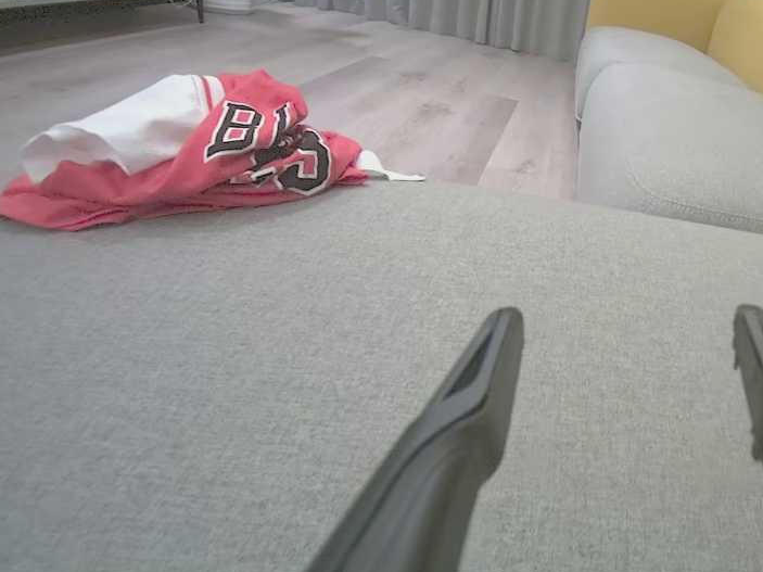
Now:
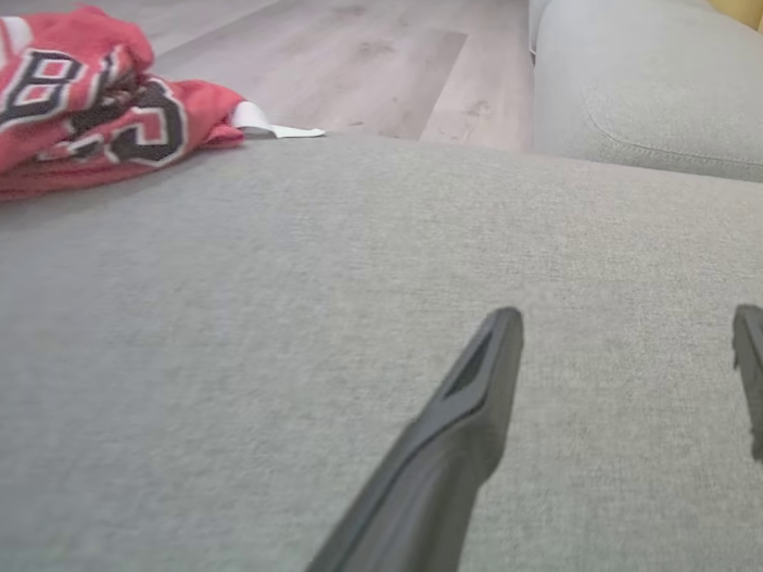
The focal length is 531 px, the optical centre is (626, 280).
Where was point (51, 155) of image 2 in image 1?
[239, 180]
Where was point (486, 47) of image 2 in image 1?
[535, 112]
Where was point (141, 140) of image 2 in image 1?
[301, 174]
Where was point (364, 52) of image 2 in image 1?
[425, 112]
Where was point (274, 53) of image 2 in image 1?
[346, 110]
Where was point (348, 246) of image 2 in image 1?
[456, 261]
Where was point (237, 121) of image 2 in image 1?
[360, 165]
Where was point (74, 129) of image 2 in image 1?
[256, 162]
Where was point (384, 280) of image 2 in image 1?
[485, 286]
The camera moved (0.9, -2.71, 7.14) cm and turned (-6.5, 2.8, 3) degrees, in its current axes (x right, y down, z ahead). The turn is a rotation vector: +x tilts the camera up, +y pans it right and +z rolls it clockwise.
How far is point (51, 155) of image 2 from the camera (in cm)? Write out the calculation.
Same point in image 1: (239, 180)
Lens distortion: too large to triangulate
Depth by eye ≈ 23.7 cm
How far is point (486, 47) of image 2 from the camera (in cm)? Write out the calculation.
Same point in image 1: (535, 112)
Lens distortion: small
Corrected for the turn = (535, 112) rotated by (6.5, -2.8, -3) degrees = (493, 47)
Shift in x = 493 − 486 = 7 px, too small to triangulate
Depth by eye ≈ 202.7 cm
